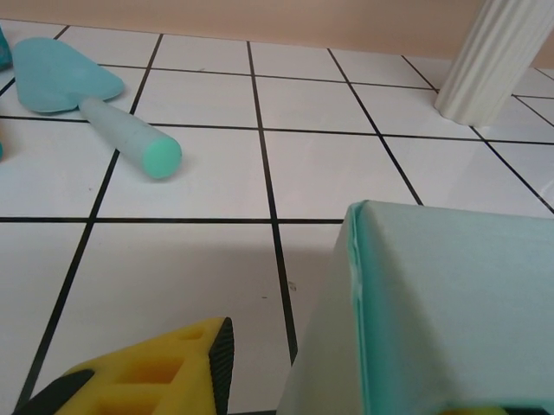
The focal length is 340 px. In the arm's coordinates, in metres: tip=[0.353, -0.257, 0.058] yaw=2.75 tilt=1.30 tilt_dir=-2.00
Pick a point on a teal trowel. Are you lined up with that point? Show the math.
Teal trowel: at (58, 79)
Spot straight below the gripper: (259, 401)
Error right in the picture ≈ -0.165 m
Error up in the picture ≈ 0.212 m
Picture right, in the arm's axes = (cos(yaw), sin(yaw)) = (cos(2.75), sin(2.75)) = (-0.924, 0.382)
Picture up, in the arm's axes = (-sin(yaw), cos(yaw)) = (-0.382, -0.924)
Move = error right × picture right + error up × picture up = -0.165 × (-0.924, 0.382) + 0.212 × (-0.382, -0.924) = (0.071, -0.259) m
Goal = tip + move = (0.353, -0.257) + (0.071, -0.259) = (0.424, -0.516) m
Distance to move = √(0.071² + (-0.259)²) = 0.269 m
Lined up (within 0.02 m)? 0.269 ≥ 0.02, so no
